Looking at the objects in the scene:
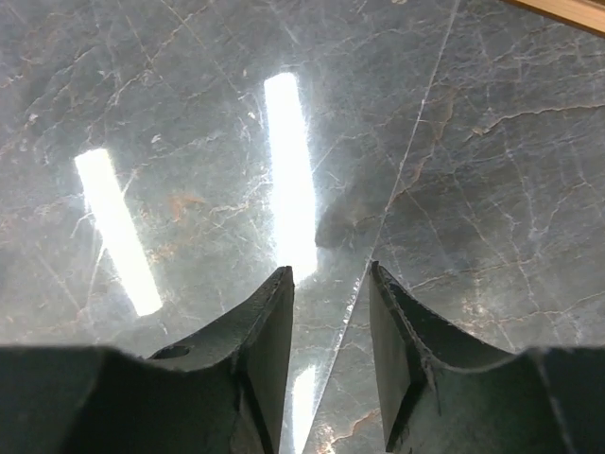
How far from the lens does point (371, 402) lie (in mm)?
187

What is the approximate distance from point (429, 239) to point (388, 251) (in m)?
0.02

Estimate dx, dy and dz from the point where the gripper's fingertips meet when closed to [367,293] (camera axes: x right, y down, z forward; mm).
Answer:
(17, 11, 25)

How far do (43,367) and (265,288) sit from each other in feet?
0.28

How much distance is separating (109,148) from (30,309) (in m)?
0.12

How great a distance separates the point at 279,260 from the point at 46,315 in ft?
0.49

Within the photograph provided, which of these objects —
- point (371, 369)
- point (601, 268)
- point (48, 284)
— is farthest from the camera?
point (48, 284)

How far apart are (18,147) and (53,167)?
0.072 feet

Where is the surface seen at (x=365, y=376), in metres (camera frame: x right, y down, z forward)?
(0.029, 0.069, 0.185)

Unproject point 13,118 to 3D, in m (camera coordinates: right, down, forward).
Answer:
(-0.140, -0.053, 0.210)

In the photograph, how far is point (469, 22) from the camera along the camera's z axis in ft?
0.45

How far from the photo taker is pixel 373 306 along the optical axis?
0.433 ft

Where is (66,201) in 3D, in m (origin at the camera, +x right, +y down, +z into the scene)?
(-0.117, -0.012, 0.213)

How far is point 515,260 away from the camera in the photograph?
0.15 m

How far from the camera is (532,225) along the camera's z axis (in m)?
0.15

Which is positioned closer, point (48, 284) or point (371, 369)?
point (371, 369)

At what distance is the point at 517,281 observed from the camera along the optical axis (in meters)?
0.15

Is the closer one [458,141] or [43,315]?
[458,141]

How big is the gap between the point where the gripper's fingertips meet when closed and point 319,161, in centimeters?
4.7

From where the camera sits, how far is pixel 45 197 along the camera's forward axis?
8.53 inches

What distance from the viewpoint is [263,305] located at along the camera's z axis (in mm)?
103

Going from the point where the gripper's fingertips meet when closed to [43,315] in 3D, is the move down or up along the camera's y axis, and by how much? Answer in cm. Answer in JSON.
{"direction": "down", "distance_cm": 3.2}

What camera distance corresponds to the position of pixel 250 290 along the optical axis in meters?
0.19

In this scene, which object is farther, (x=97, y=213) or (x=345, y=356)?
(x=97, y=213)

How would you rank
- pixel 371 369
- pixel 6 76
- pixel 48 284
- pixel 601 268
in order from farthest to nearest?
pixel 48 284 → pixel 6 76 → pixel 371 369 → pixel 601 268

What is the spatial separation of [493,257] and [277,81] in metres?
0.11

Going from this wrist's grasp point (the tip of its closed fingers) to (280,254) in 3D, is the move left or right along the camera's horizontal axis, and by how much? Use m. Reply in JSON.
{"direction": "left", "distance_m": 0.020}
